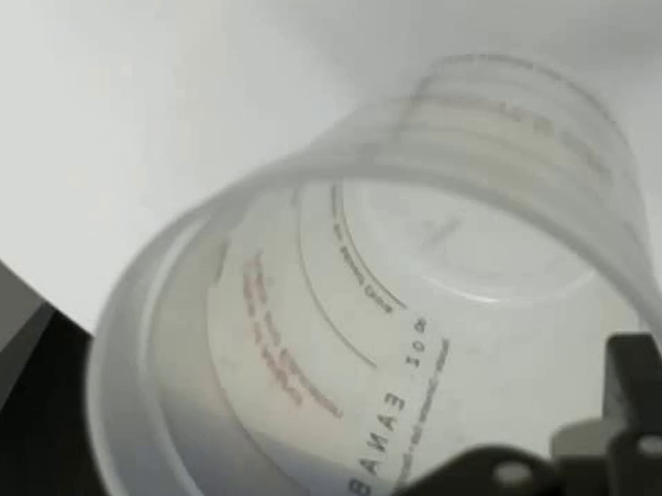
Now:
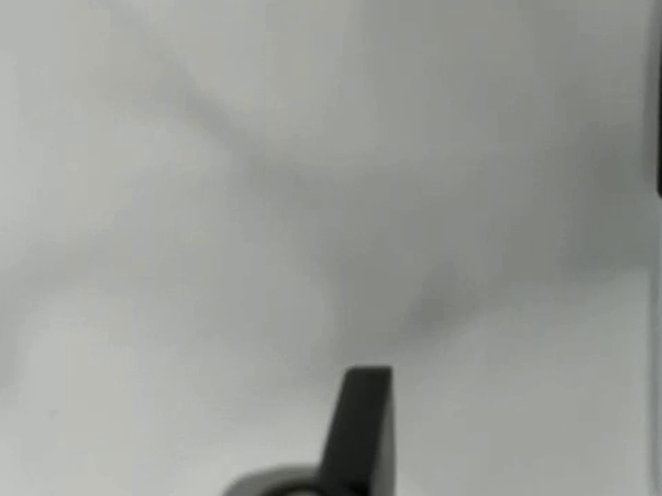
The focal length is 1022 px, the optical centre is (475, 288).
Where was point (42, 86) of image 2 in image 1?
out of view
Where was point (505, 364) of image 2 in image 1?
out of view
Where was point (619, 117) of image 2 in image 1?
out of view
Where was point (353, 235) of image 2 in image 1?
out of view
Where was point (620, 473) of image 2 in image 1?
out of view
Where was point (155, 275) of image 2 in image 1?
out of view
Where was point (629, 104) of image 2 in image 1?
out of view
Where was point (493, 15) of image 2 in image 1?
out of view
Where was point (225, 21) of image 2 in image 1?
out of view
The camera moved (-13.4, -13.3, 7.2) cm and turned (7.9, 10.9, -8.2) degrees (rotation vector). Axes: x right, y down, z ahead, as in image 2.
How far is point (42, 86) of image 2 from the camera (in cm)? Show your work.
Same point in image 1: out of view, so can't triangulate
Depth ≈ 23.9 cm
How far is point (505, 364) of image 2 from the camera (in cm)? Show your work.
Same point in image 1: out of view, so can't triangulate
Depth ≈ 26.1 cm
